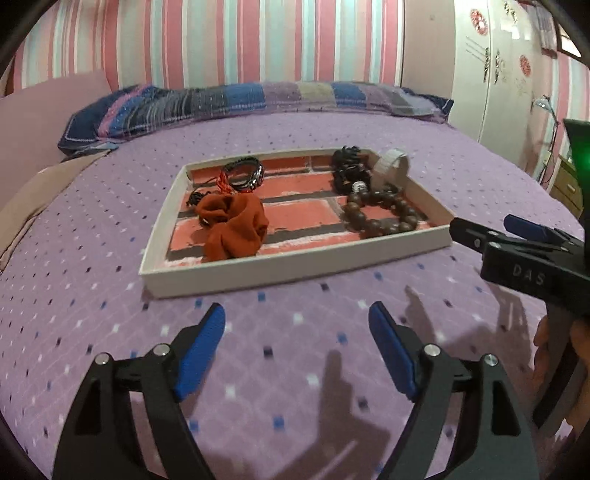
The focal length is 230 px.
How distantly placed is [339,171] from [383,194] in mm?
82

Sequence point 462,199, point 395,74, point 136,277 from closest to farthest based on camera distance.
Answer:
point 136,277, point 462,199, point 395,74

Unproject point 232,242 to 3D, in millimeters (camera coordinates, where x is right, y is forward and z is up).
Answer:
(-50, 178, 0)

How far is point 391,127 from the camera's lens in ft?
2.39

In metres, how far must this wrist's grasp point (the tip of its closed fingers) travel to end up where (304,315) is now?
0.04

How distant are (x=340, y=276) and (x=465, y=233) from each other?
4.44 inches

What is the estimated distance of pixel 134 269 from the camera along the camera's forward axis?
19.7 cm

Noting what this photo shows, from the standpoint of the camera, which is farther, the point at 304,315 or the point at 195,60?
the point at 195,60

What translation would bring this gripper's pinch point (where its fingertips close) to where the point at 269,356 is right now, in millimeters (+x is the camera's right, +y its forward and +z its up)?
(-18, 10, -43)

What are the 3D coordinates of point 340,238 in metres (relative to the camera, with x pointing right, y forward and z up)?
(0.049, 0.238, 0.004)

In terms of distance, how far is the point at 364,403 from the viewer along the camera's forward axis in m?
0.11

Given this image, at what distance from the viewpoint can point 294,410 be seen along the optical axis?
4.38 inches

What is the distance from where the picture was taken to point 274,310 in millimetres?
171

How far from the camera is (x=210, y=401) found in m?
0.11

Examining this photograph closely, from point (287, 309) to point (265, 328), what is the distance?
23 mm

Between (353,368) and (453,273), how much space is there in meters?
0.15

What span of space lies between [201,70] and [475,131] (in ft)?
6.46

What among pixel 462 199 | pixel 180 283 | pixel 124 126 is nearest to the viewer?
pixel 180 283

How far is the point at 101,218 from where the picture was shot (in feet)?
0.90

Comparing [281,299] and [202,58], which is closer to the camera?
[281,299]

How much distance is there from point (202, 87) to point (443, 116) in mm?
1600

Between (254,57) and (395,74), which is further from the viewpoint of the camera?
(395,74)

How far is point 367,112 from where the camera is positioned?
3.087 feet

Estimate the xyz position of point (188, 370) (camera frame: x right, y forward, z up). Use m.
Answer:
(-0.039, 0.067, -0.047)

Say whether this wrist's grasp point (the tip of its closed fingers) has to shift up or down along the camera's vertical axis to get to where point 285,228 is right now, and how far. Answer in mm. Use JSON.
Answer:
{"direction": "up", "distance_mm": 50}

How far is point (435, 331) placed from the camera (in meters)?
0.15

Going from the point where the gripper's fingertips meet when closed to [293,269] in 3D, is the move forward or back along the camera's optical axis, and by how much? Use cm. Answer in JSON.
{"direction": "forward", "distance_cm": 5.3}
